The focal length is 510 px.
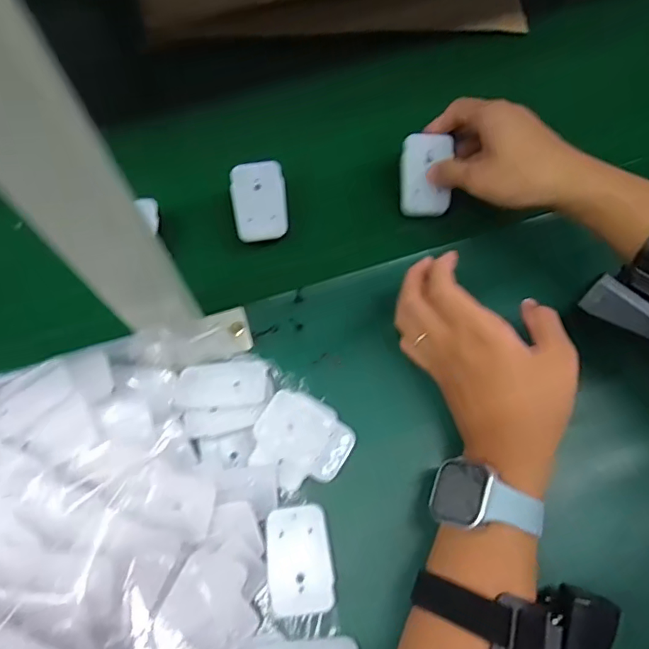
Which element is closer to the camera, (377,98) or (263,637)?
(263,637)

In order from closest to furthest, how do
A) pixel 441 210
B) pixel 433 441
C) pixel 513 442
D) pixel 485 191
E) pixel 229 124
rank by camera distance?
1. pixel 513 442
2. pixel 433 441
3. pixel 485 191
4. pixel 441 210
5. pixel 229 124

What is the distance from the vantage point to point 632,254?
1.143ft

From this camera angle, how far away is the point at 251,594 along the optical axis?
340 mm

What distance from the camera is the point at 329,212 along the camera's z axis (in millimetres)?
763

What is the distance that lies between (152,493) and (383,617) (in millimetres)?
172

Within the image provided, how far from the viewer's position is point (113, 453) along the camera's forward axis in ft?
1.094

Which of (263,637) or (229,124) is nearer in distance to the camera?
(263,637)

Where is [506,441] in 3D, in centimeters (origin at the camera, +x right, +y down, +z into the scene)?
(11.6, 7.5, 32.6)

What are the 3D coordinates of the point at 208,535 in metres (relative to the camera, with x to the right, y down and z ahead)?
(-0.077, 0.140, 0.336)

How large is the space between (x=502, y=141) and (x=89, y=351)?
348mm

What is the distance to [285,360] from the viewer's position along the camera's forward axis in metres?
0.411

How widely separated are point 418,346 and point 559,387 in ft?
0.321

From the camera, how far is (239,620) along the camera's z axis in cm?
33.0

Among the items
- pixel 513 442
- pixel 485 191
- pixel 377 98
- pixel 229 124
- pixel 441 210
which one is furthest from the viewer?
pixel 229 124

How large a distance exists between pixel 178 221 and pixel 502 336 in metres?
0.587

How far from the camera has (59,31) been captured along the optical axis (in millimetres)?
658

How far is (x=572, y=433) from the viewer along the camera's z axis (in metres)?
0.402

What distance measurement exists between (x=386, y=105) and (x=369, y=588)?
58.5 centimetres

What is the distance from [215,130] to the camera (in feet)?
2.489

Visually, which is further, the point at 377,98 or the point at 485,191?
the point at 377,98

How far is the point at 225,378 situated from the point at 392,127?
1.502 feet

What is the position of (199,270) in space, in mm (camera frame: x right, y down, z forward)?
(-195, -85, 793)
